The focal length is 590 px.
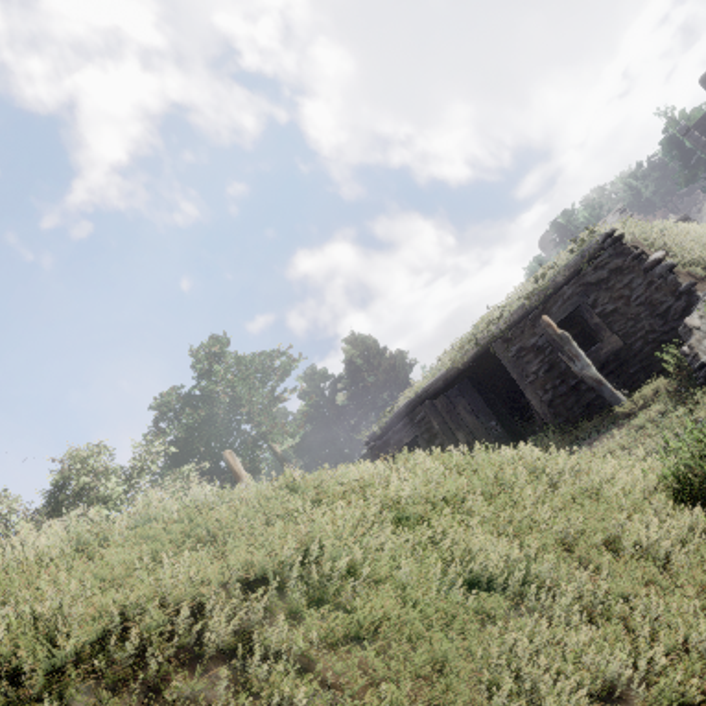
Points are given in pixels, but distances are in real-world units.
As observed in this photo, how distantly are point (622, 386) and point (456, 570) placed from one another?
9.86 m

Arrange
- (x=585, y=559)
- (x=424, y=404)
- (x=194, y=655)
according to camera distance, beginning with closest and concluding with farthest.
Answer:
(x=194, y=655) → (x=585, y=559) → (x=424, y=404)

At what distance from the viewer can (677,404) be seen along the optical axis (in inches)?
351

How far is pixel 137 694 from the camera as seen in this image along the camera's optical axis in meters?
2.20

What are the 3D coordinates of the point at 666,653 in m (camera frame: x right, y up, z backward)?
(1.56, -1.51, -3.07)

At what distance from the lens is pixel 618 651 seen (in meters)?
2.95

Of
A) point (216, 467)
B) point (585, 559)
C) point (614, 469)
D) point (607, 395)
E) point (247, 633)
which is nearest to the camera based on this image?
point (247, 633)

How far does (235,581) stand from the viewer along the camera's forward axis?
2942 mm

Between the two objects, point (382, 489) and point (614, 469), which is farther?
point (614, 469)

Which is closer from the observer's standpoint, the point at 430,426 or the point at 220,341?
the point at 430,426

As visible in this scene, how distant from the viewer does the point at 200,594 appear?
280 cm

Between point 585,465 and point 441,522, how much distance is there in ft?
7.63

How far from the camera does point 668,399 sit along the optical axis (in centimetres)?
899

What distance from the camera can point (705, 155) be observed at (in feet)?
148

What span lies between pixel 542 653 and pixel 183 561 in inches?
73.5

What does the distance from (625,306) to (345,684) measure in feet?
36.6

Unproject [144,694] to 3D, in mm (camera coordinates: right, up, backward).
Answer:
(-860, -1400, -2384)

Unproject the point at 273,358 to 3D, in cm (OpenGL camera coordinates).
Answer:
(-513, -39, -3702)

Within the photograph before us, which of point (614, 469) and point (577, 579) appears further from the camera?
point (614, 469)

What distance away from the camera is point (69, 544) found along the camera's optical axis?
3377mm

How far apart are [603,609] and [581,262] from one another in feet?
33.1

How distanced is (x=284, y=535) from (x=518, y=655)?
1334mm

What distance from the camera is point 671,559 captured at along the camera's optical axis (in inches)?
162
